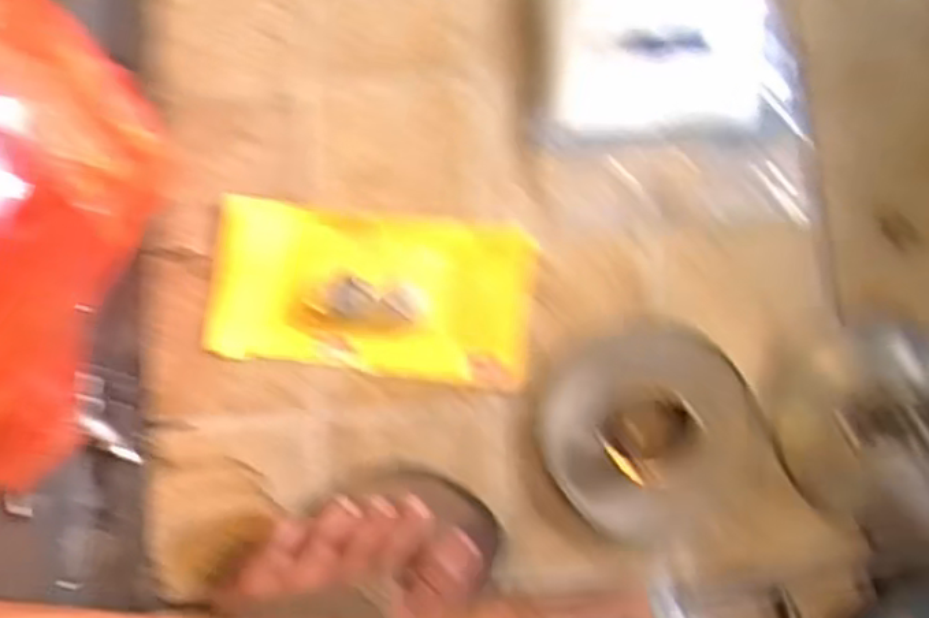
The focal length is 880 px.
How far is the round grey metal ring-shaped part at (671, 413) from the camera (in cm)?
48.2
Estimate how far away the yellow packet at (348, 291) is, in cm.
51.8
